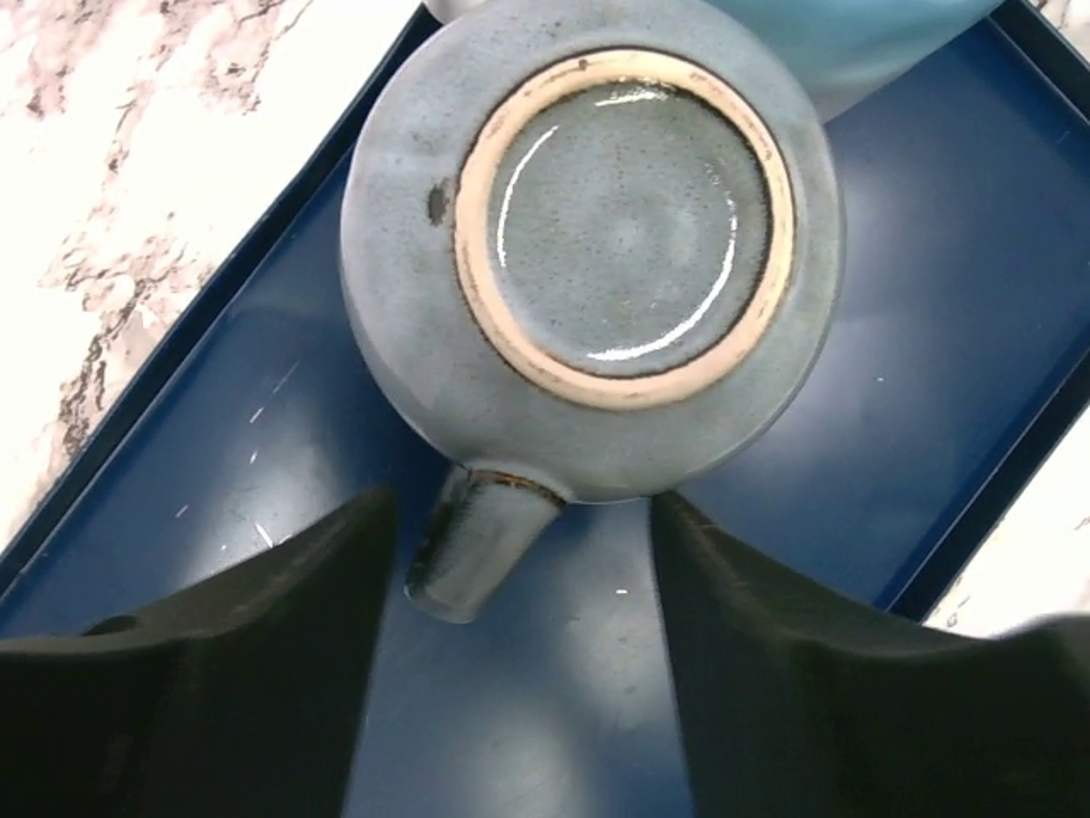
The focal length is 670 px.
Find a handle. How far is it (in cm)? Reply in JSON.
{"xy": [489, 515], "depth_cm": 11.9}
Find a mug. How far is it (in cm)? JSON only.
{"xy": [591, 220], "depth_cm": 10.1}
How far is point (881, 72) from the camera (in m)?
0.136
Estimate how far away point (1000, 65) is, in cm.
19.4
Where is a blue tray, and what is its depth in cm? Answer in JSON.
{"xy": [535, 711], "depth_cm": 20.0}
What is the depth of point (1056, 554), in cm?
21.7
